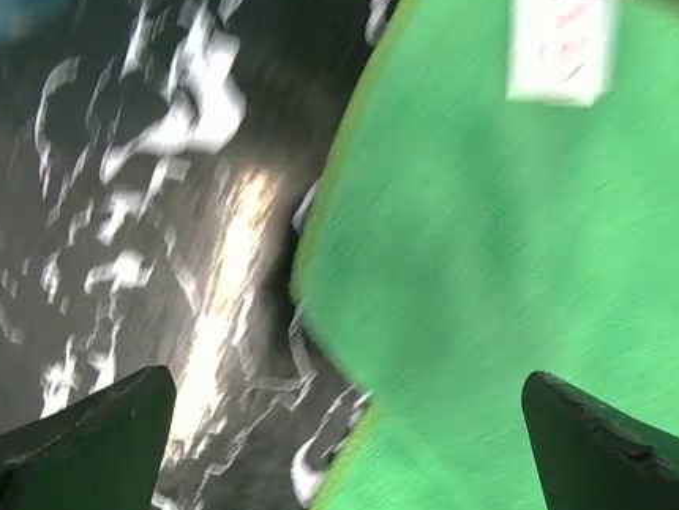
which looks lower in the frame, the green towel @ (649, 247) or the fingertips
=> the fingertips
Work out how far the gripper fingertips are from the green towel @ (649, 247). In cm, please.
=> 11.1 cm
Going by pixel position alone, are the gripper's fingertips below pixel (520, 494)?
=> no
